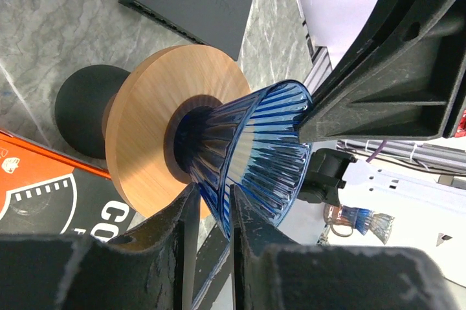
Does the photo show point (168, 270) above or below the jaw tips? below
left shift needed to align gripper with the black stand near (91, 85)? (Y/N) Y
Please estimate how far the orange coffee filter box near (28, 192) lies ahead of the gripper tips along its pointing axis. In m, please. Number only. 0.021
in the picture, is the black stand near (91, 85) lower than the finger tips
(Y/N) N
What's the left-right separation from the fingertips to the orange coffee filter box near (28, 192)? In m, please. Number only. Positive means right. -0.133
